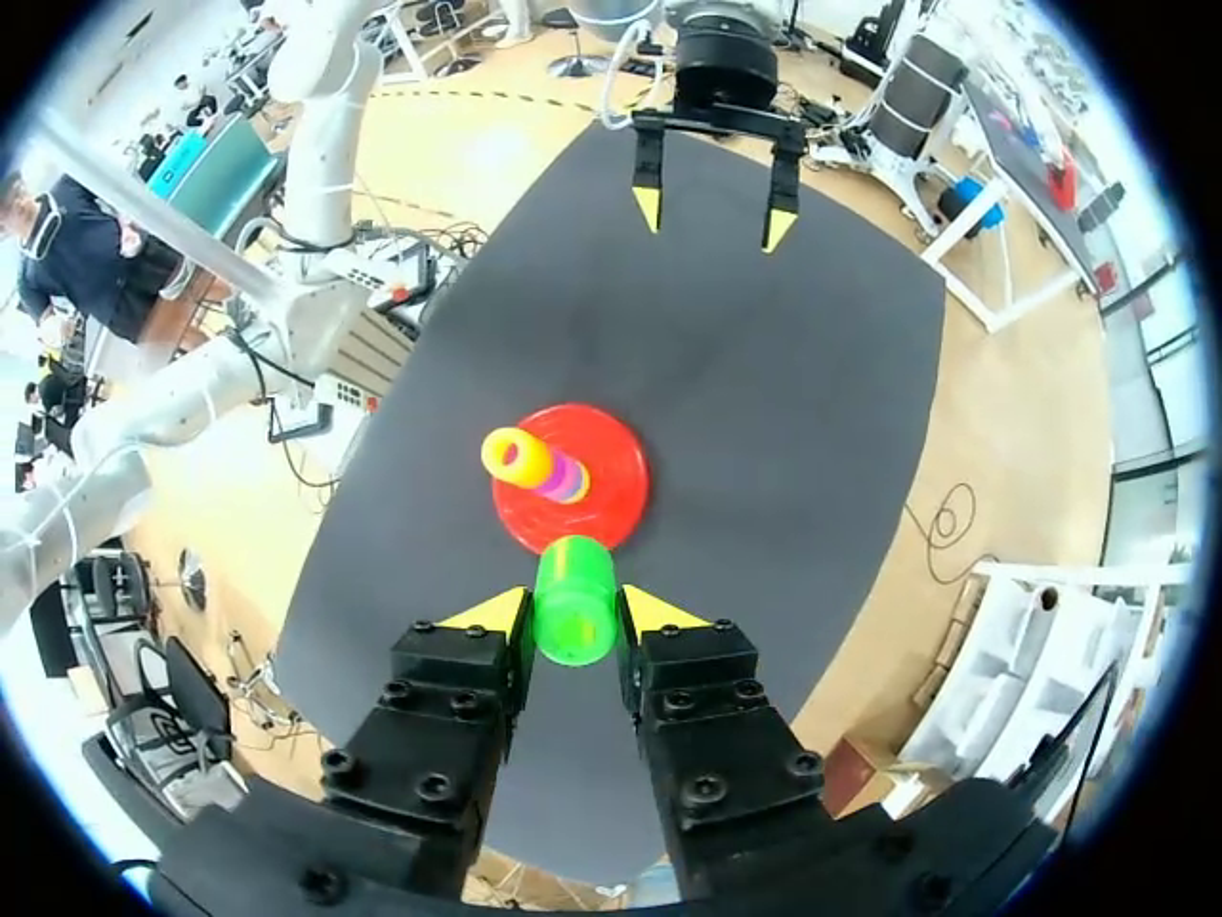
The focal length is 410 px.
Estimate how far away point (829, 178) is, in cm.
124.1
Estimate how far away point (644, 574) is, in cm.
43.2
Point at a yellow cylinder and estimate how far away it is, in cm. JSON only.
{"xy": [516, 457], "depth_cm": 20.9}
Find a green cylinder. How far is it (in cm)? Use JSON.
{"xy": [575, 583], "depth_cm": 12.1}
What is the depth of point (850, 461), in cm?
41.7
